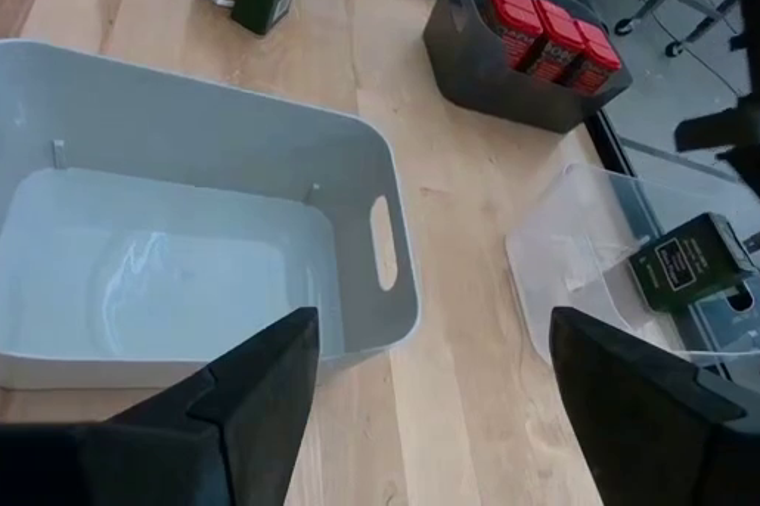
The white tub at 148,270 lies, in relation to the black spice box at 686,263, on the left side of it in the image.
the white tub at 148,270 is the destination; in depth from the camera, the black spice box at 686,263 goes closer
